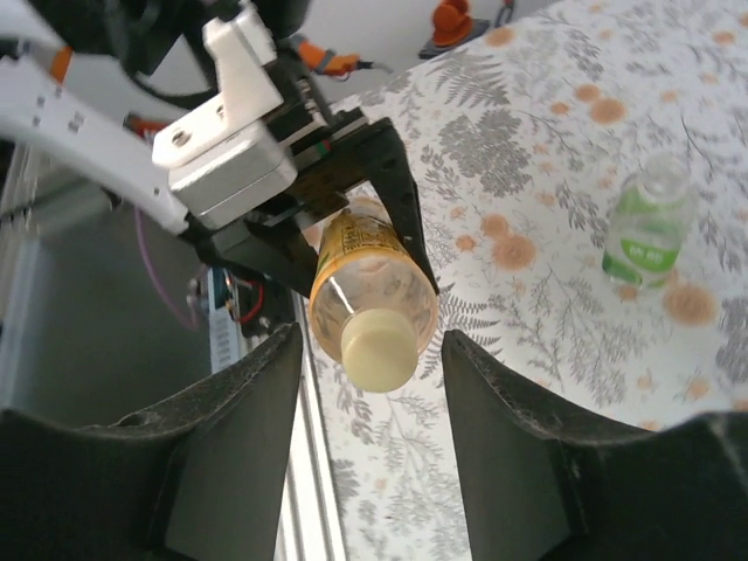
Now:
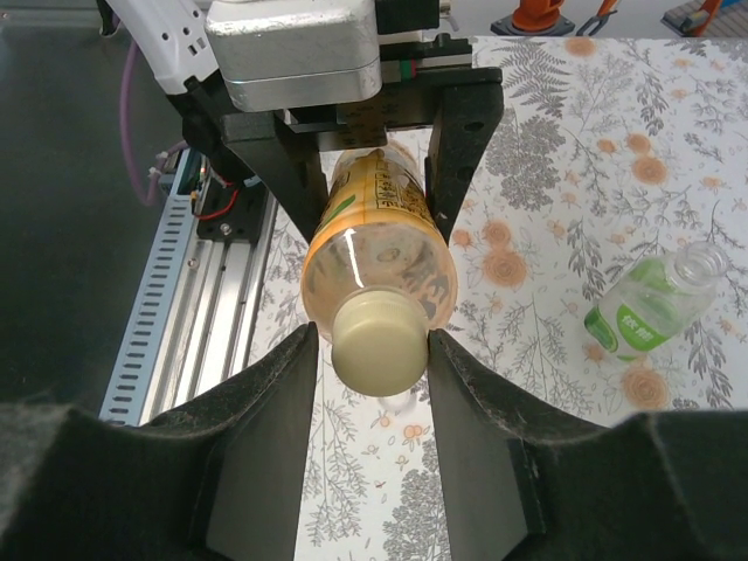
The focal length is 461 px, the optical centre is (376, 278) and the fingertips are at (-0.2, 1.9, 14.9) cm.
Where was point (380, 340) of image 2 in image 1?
[372, 346]
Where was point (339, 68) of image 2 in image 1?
[262, 174]
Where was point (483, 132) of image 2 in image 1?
[399, 165]
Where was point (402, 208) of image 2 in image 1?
[363, 246]
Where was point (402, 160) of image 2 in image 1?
[366, 209]
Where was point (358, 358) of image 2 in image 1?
[361, 366]
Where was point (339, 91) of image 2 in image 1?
[270, 188]
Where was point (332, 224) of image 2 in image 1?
[317, 280]
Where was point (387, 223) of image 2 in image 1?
[352, 261]
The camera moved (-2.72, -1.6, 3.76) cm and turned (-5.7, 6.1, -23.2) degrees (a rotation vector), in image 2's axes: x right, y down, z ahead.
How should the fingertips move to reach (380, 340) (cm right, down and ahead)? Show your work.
In image 1: (372, 346)
Lens distortion: small
Corrected for the turn = (372, 346) rotated by (5.7, -6.1, 23.2) degrees = (307, 284)
Parallax in x = 307 − 380 = -73 px
Pixels from centre = 307 − 376 = -69 px
Depth = (focal length × move right − pixels from centre × move ahead) / parallax = (461 × (-2.72) − (-69) × 3.76) / (-73) = (-1253.92 − (-259.44)) / (-73) = -994.48 / (-73) = 13.6 cm
Right of the camera = (x − centre x) × depth / focal length = (380 − 376) × 13.6 / 461 = 0.1 cm
Down from the camera = (y − centre y) × depth / focal length = (340 − 278) × 13.6 / 461 = 1.8 cm
From the fingertips = (right, down, depth) − fingertips = (0.1, 1.8, 13.6) − (-0.2, 1.9, 14.9) = (0.3, -0.1, -1.3) cm
Between the fingers? maybe
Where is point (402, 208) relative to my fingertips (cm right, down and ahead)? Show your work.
In image 1: (363, 246)
Lens distortion: small
Corrected for the turn = (363, 246) rotated by (5.7, -6.1, 23.2) degrees = (338, 188)
Parallax in x = 338 − 402 = -64 px
Pixels from centre = 338 − 376 = -38 px
Depth = (focal length × move right − pixels from centre × move ahead) / parallax = (461 × (-2.72) − (-38) × 3.76) / (-64) = (-1253.92 − (-142.88)) / (-64) = -1111.04 / (-64) = 17.4 cm
Right of the camera = (x − centre x) × depth / focal length = (402 − 376) × 17.4 / 461 = 1.0 cm
Down from the camera = (y − centre y) × depth / focal length = (208 − 278) × 17.4 / 461 = -2.6 cm
From the fingertips = (right, down, depth) − fingertips = (1.0, -2.6, 17.4) − (-0.2, 1.9, 14.9) = (1.2, -4.5, 2.5) cm
Between the fingers? no
